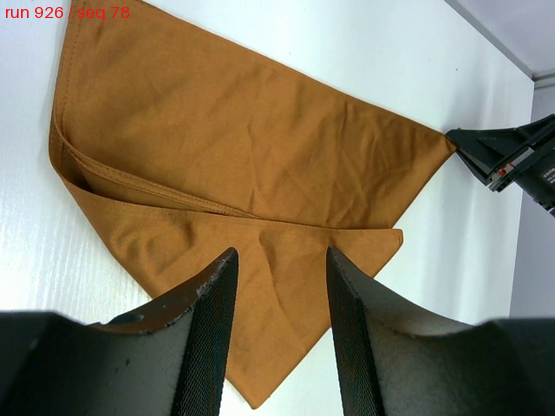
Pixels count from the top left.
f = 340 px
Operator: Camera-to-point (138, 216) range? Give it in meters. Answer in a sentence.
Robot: The distance from the camera to point (138, 216) is 0.236 meters.
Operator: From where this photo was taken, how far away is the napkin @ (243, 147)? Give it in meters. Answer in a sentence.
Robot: In this image, the depth of the napkin @ (243, 147) is roughly 0.290 meters.
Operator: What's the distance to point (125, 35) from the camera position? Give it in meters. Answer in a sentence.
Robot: Point (125, 35) sits 0.229 meters from the camera.
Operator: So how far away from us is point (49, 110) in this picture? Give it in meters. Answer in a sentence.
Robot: The image puts point (49, 110) at a depth of 0.208 meters.
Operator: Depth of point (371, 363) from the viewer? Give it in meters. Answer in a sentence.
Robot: Point (371, 363) is at a depth of 0.073 meters.
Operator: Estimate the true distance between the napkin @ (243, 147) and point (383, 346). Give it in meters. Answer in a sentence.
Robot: The distance of the napkin @ (243, 147) from point (383, 346) is about 0.245 meters.
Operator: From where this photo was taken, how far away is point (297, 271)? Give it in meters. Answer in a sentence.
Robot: Along the camera's viewing axis, point (297, 271) is 0.327 meters out.
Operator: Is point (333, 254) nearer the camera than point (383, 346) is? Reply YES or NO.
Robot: NO
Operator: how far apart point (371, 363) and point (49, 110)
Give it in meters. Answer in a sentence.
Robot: The 3D distance between point (371, 363) and point (49, 110) comes to 0.233 meters.
